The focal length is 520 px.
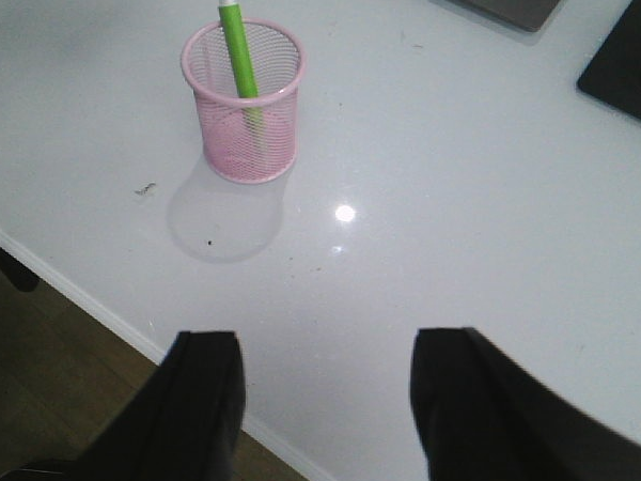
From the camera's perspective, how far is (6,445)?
1.084 m

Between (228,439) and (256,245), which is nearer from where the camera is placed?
(228,439)

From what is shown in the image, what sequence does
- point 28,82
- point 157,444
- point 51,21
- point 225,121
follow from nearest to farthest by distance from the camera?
point 157,444
point 225,121
point 28,82
point 51,21

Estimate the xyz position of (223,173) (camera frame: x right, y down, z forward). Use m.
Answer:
(-0.081, -0.056, 0.438)

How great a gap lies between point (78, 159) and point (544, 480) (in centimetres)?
45.1

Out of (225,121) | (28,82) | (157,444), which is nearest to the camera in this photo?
(157,444)

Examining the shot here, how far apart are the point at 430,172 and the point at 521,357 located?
0.559 feet

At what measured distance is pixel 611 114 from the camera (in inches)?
20.09

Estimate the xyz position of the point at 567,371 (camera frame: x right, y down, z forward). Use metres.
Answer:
(0.177, 0.094, 0.385)

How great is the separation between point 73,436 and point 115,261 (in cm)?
87.1

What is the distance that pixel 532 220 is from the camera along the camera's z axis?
44.6cm

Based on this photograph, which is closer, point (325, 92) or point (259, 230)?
point (259, 230)

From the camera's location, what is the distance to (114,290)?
39.2 centimetres

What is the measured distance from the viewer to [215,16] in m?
0.545

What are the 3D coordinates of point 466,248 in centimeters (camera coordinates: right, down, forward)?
(11.8, 0.6, 42.8)

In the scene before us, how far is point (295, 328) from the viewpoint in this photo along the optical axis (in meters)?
0.386

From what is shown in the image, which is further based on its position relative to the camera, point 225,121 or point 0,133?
point 0,133

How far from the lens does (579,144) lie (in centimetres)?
48.9

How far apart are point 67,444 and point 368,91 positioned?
3.239 feet

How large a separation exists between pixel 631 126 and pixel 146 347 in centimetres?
47.5

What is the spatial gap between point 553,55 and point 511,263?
258 millimetres

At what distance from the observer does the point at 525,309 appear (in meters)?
0.406

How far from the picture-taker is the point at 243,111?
1.194ft
